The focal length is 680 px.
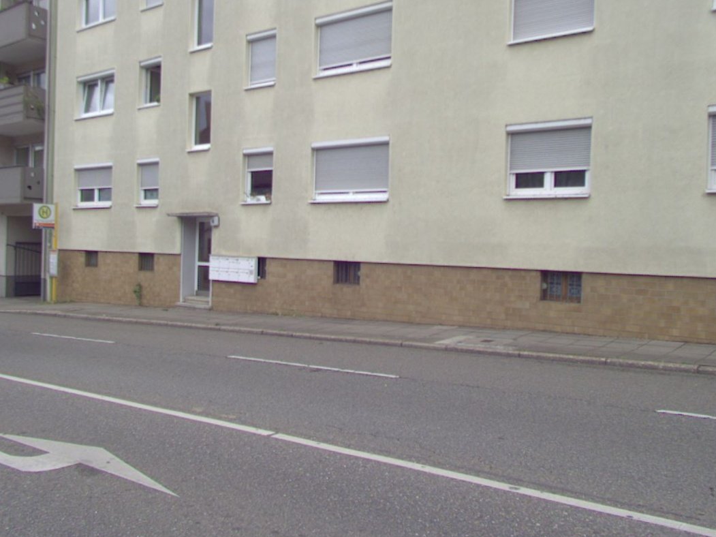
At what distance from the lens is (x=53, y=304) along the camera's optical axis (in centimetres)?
2223

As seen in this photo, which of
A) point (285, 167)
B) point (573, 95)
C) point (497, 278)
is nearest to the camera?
point (573, 95)

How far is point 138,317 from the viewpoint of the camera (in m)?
17.8

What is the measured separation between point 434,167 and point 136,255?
408 inches

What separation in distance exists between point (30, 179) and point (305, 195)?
12.1 metres

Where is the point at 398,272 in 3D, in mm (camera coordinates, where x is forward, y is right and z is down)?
(14766, 851, 74)

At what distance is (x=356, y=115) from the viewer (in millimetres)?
15303

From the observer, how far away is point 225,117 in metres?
17.8

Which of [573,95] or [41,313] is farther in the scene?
[41,313]

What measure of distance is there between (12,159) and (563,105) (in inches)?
865

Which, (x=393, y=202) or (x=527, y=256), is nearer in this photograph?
(x=527, y=256)

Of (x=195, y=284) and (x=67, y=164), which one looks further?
(x=67, y=164)

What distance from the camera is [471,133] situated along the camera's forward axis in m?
13.7

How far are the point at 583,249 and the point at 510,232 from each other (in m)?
1.40

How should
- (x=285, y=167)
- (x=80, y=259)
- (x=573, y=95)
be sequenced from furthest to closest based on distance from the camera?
(x=80, y=259)
(x=285, y=167)
(x=573, y=95)

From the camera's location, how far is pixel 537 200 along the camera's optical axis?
42.4ft

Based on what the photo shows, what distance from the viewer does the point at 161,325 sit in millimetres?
15997

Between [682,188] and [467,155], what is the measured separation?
397 centimetres

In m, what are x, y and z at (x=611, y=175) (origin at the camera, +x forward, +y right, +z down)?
(12.17, 4.43, -1.60)

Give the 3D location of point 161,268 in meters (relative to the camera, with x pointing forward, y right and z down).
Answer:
(19.49, -5.72, 0.00)

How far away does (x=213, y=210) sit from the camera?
1808cm

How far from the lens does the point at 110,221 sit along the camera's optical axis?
2083 centimetres

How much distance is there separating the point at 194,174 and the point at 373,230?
245 inches
